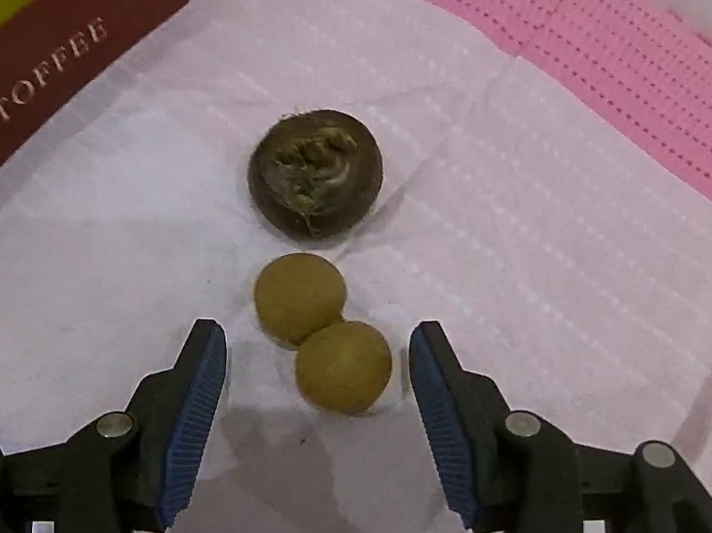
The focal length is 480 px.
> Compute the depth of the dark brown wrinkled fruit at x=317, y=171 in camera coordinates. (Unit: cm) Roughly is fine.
Roughly 14 cm from the viewpoint.
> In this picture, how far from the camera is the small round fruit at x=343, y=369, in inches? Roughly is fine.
It's roughly 5 in from the lens.
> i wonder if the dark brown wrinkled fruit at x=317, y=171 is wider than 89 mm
nope
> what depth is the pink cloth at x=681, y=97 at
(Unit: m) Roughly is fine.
Its depth is about 0.20 m.
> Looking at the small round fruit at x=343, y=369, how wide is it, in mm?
The small round fruit at x=343, y=369: about 25 mm.
